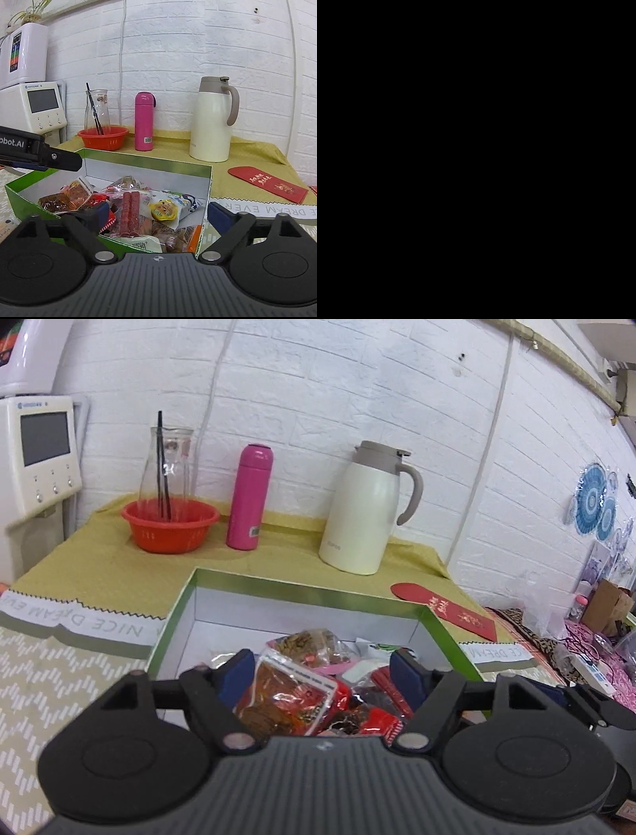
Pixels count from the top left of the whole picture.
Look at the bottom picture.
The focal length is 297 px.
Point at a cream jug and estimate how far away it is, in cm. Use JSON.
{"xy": [365, 510], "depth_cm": 53.6}
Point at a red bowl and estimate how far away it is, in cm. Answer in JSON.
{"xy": [171, 526], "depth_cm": 39.6}
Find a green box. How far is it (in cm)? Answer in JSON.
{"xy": [177, 609], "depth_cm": 22.8}
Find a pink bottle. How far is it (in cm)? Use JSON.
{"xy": [250, 497], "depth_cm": 50.6}
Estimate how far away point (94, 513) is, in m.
0.483
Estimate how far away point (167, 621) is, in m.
0.202
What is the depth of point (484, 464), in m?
0.657
